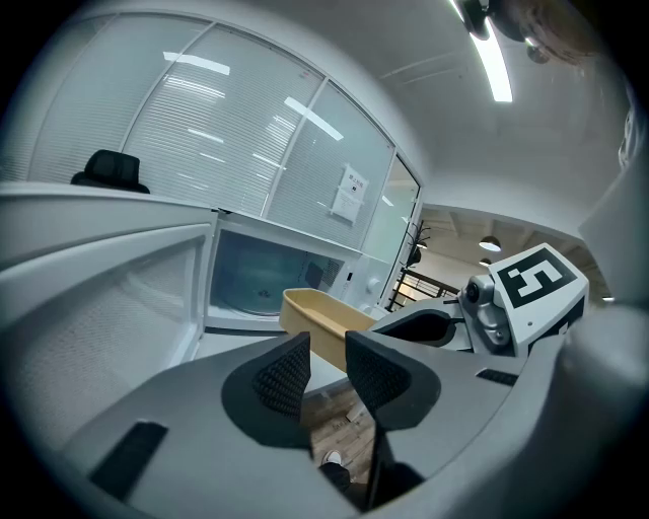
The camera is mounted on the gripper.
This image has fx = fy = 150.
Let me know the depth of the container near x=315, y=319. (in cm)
Somewhere near 16.8cm.
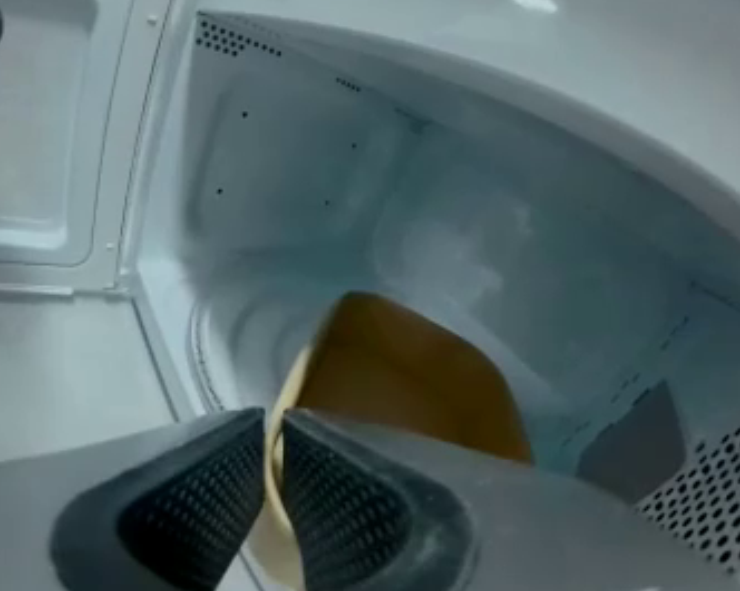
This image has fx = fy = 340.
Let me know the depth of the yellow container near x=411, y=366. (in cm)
Somewhere near 21.0cm.
